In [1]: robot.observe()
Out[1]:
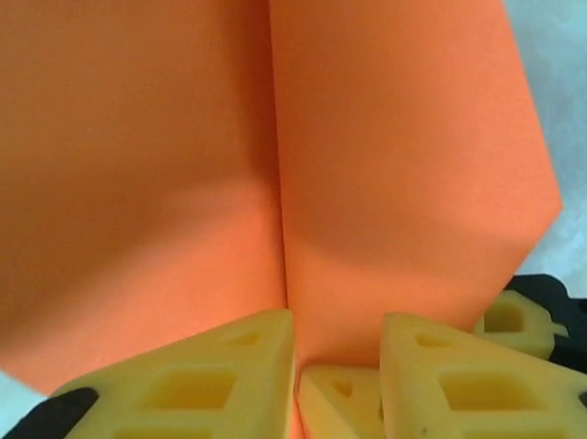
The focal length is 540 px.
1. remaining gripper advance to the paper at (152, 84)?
~18 mm.
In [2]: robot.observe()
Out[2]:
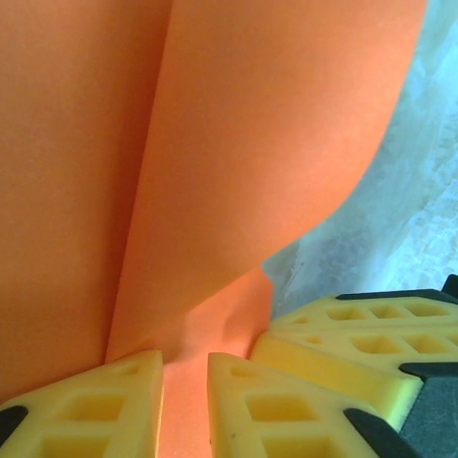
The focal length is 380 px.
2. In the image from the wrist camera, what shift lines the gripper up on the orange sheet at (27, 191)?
Left by 26 mm; up by 51 mm.
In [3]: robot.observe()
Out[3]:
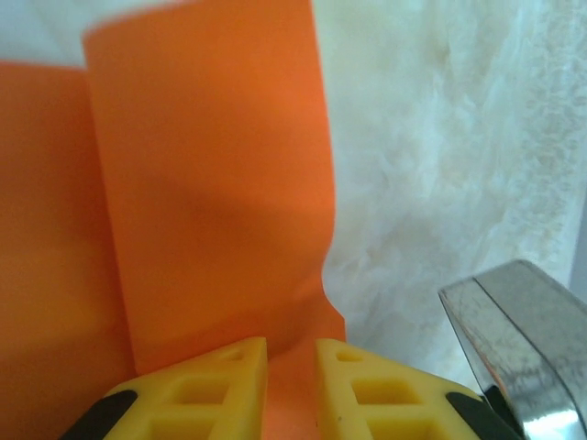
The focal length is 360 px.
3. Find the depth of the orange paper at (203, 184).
~76 mm.
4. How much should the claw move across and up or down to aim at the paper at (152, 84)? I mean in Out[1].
Left by 33 mm; up by 40 mm.
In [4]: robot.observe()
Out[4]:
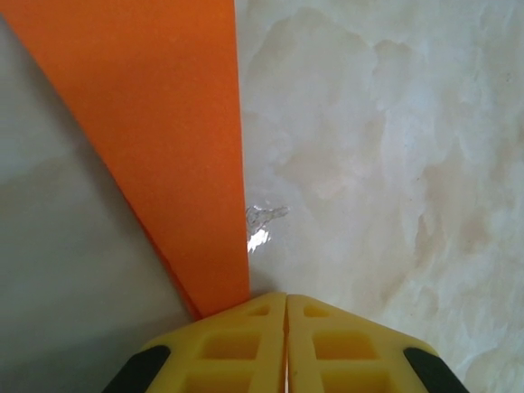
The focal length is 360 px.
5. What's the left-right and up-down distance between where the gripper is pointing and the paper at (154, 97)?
Left by 25 mm; up by 57 mm.
